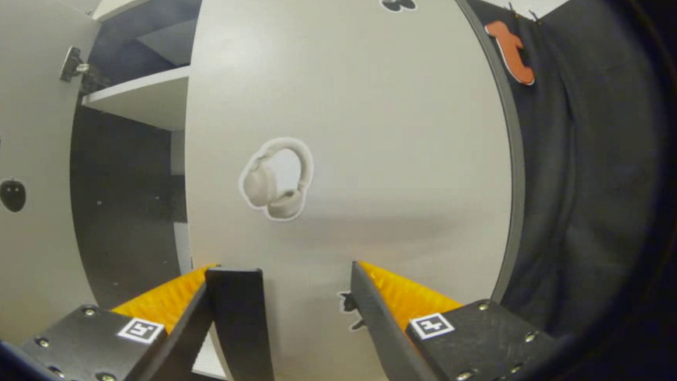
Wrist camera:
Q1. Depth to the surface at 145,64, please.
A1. 11.9 inches

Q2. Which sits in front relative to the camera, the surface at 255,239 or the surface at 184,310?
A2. the surface at 184,310

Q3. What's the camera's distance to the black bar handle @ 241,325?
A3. 4.7 inches

